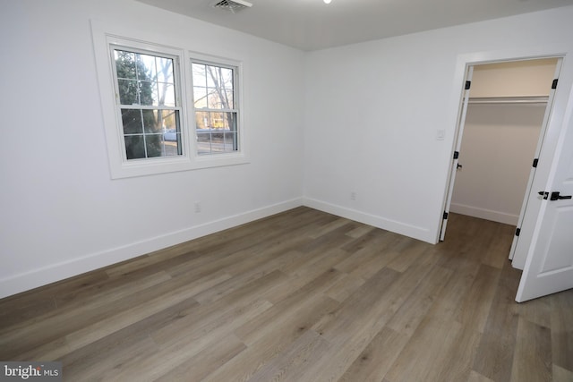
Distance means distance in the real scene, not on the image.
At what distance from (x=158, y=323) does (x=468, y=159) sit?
504 centimetres

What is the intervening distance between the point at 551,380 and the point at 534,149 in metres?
3.55

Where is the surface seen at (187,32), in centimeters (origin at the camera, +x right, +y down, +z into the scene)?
(-113, -180, 307)

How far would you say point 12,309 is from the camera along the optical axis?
2.23 metres

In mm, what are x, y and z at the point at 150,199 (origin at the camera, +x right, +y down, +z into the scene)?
(-1563, 93, 3105)

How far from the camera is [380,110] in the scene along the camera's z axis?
151 inches

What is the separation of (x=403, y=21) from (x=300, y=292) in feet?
10.1

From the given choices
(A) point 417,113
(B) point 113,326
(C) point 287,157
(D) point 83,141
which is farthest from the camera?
(C) point 287,157

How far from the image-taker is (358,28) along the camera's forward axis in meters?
3.24

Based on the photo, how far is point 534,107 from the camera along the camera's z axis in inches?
155

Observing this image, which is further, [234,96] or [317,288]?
[234,96]

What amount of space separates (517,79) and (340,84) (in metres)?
2.53

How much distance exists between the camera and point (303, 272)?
2883 millimetres

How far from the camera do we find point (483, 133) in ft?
14.4

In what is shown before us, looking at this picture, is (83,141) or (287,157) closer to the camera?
(83,141)

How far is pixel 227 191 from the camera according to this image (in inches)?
152

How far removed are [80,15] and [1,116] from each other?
1086 mm

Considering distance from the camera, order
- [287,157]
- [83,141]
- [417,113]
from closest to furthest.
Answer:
[83,141]
[417,113]
[287,157]

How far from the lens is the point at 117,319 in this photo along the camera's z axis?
7.05 ft

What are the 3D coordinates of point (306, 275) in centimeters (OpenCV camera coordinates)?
(21, 89, 283)

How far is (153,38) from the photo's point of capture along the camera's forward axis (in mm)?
2816

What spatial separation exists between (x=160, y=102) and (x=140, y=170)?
0.82 m

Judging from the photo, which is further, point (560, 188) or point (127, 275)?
point (127, 275)
